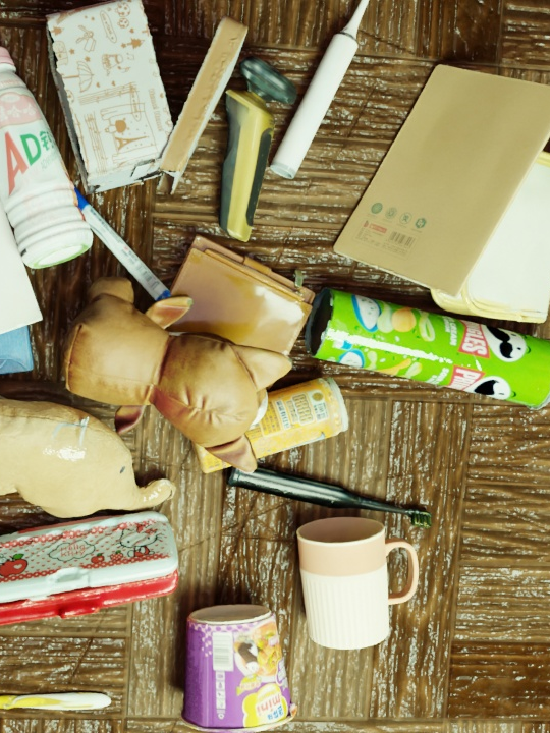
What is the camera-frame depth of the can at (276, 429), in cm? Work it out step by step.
Edges: (195, 448), (345, 403)
Actual size parallel to the image plane ≈ 15.0 cm
Apparent size = √((345 − 195)² + (448 − 403)²) = 157 px
Focal length ≈ 930 px
Distance = focal length × actual size ÷ apparent size = 930 × 15.0 ÷ 157 = 88.9 cm
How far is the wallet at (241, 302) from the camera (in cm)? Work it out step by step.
Edges: (175, 276), (301, 332)
Actual size parallel to the image plane ≈ 13.2 cm
Apparent size = √((301 − 175)² + (332 − 276)²) = 138 px
Distance = focal length × actual size ÷ apparent size = 930 × 13.2 ÷ 138 = 89.0 cm
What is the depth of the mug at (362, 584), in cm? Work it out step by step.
Edges: (355, 516), (355, 649)
Actual size parallel to the image plane ≈ 12.8 cm
Apparent size = 649 − 516 = 133 px
Distance = focal length × actual size ÷ apparent size = 930 × 12.8 ÷ 133 = 89.5 cm
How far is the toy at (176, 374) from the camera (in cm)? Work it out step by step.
Edges: (68, 334), (264, 402)
Actual size parallel to the image plane ≈ 18.7 cm
Apparent size = √((264 − 68)² + (402 − 334)²) = 207 px
Distance = focal length × actual size ÷ apparent size = 930 × 18.7 ÷ 207 = 84.0 cm
